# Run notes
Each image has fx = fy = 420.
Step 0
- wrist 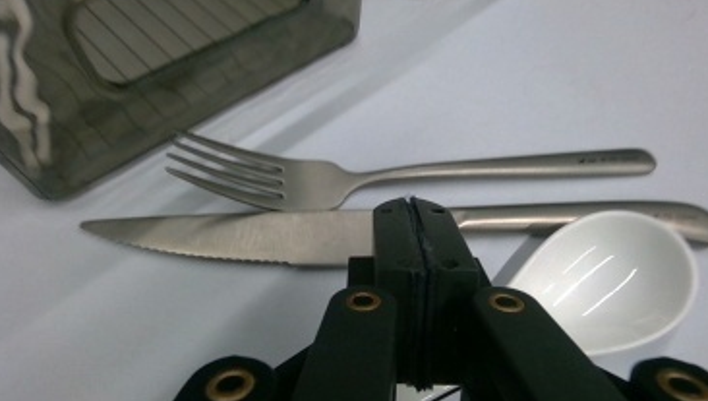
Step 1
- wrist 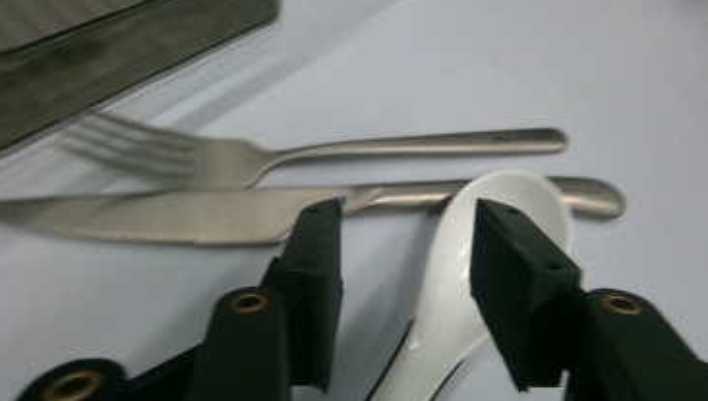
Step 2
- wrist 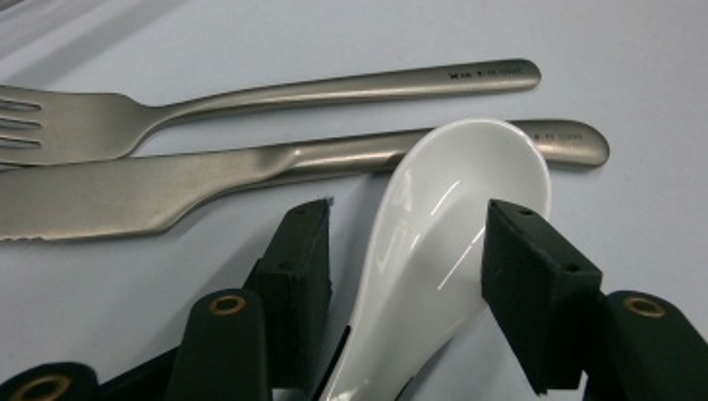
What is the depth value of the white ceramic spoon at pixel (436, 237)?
4.0 inches.

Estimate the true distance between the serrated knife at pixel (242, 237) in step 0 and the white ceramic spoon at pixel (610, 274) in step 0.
5.1 inches.

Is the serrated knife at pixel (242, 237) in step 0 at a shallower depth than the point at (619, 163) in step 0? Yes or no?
Yes.

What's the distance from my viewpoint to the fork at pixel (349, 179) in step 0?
6.4 inches.

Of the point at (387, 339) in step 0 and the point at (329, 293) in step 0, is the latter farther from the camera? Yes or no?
Yes.

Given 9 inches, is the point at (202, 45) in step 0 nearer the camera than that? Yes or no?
Yes.

